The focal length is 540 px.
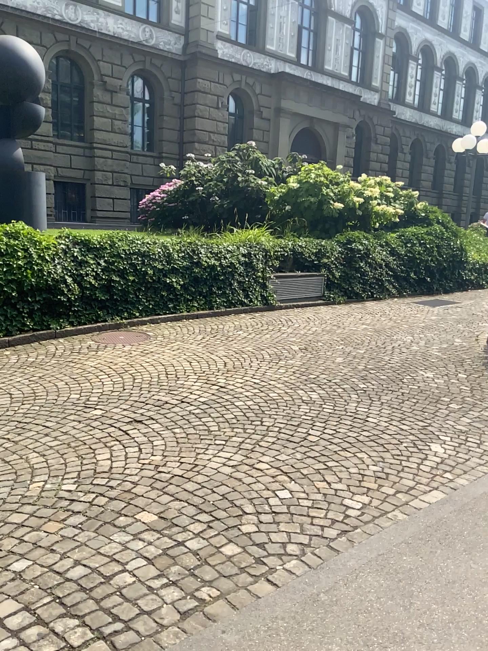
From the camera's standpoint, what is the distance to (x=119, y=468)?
3.40 m

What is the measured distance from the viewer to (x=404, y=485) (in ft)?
10.9

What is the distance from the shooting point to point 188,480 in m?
3.20

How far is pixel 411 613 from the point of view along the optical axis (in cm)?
212

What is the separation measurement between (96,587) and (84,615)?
0.56 ft

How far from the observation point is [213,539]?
8.47 ft

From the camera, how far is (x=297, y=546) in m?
2.57

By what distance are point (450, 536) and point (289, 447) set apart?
130 cm

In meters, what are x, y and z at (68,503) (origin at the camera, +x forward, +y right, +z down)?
(2.90, -0.94, 0.99)

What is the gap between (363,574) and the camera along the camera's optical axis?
93.1 inches

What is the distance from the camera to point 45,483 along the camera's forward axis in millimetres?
3174

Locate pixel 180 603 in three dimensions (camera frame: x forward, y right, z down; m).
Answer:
(2.11, -0.24, 1.11)

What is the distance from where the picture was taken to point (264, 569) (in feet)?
7.77

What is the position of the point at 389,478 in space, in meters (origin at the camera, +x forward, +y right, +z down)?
(3.41, 0.92, 1.01)

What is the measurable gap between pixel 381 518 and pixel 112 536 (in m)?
1.40
